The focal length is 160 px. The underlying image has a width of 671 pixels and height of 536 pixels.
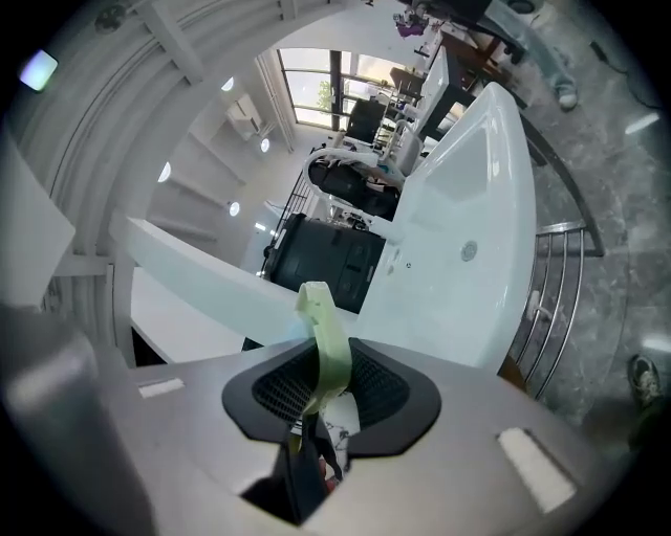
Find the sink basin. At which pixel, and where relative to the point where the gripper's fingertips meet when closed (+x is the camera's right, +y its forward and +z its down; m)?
(461, 251), offset (0.373, 0.286, -0.087)

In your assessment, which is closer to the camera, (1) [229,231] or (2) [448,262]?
(2) [448,262]

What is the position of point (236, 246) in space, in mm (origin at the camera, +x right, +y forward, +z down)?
(-3550, 5060, -602)

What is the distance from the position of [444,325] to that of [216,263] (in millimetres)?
1002

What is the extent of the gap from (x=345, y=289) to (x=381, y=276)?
15.05 inches

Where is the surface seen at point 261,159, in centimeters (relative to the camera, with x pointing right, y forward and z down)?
(-292.8, 520.3, -406.9)

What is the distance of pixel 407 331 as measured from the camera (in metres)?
0.423

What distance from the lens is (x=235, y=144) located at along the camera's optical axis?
405.2cm

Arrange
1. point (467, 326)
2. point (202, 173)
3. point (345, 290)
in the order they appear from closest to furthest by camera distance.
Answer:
point (467, 326)
point (345, 290)
point (202, 173)

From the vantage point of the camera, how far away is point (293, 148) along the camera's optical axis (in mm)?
5313

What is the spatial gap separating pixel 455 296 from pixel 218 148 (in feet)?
20.600

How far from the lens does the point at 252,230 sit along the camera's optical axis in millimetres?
5207

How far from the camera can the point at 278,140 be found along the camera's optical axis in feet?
16.424

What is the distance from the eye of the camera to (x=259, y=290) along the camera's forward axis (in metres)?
0.597

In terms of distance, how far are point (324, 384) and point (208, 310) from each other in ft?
2.485

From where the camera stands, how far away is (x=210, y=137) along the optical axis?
310.1 cm

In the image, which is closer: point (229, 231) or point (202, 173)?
point (202, 173)

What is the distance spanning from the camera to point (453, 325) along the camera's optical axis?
0.340m
